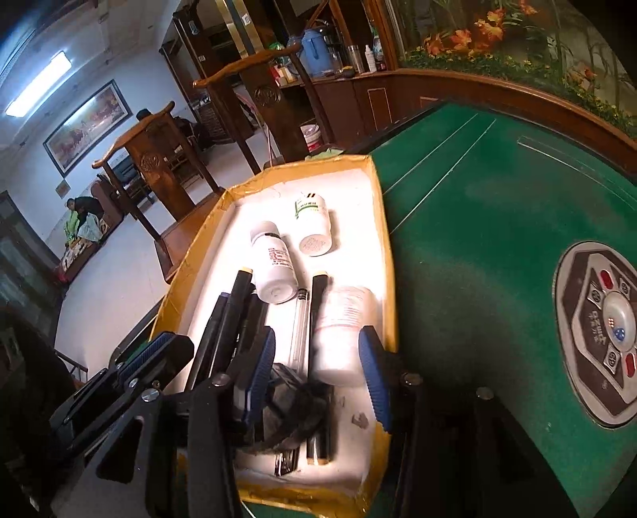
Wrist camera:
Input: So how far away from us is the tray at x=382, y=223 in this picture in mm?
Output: 167
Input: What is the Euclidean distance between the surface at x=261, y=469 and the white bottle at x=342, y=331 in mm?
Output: 117
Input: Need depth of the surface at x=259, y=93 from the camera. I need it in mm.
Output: 752
